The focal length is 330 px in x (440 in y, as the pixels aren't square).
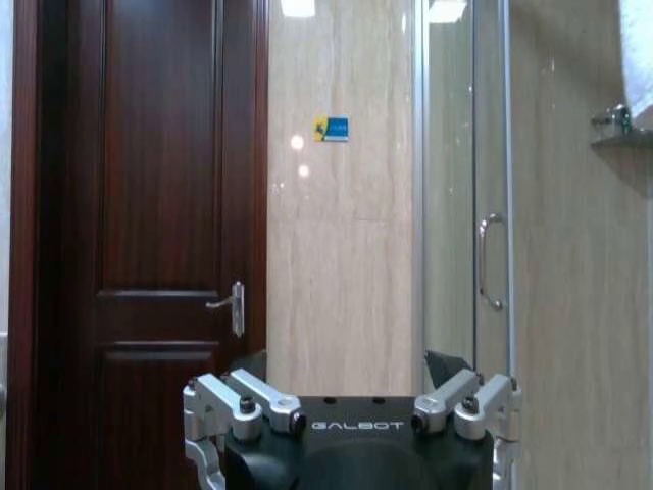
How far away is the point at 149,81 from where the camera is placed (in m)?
1.170

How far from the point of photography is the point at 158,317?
1.163 meters

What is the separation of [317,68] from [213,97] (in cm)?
38.4

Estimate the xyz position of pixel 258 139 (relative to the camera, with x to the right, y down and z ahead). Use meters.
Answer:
(-0.232, -0.274, 1.086)

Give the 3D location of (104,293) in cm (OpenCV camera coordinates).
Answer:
(-78.4, 11.2, 114.7)

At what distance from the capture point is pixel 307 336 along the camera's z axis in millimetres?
1096

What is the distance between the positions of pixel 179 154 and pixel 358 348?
0.808 meters

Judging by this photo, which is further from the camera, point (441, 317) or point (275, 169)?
point (275, 169)

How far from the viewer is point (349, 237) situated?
1106 mm

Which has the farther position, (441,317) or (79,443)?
(79,443)

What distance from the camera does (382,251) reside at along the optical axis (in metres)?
1.112

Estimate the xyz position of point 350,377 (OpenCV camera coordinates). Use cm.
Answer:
(7.1, 31.7, 110.3)

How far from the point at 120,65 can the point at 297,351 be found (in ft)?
3.203

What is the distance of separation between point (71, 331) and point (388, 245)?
3.636 feet

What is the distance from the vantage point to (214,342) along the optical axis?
1.175 meters

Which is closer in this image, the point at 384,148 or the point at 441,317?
the point at 441,317

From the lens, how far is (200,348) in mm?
1172

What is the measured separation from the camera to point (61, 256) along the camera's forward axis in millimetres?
1127

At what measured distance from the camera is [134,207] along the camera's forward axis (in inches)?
45.56

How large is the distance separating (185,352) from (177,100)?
673mm

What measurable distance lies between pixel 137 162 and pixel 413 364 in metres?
1.093
